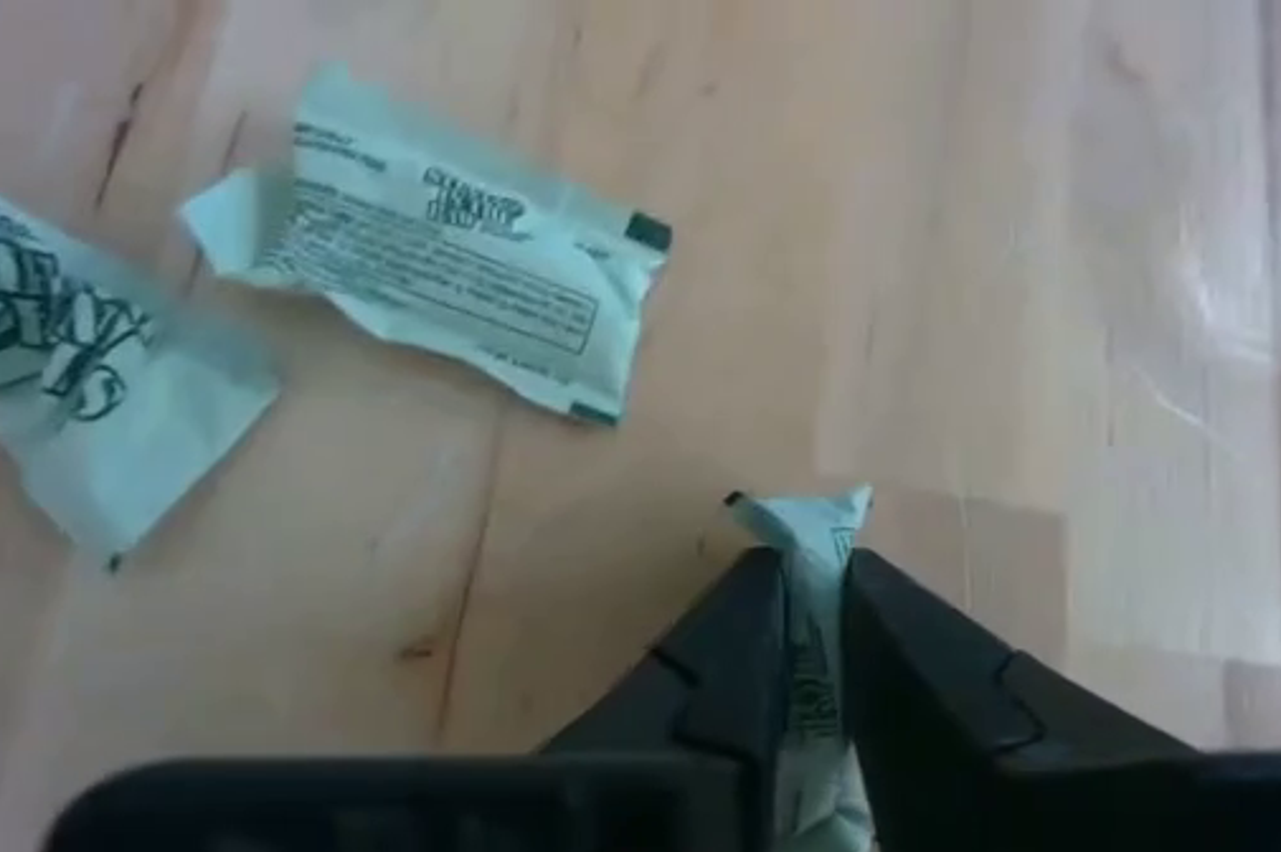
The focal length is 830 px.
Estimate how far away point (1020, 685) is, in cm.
7.0
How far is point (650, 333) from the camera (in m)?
0.119
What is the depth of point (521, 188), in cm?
11.1
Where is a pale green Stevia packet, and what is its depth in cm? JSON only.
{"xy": [468, 254], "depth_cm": 10.7}
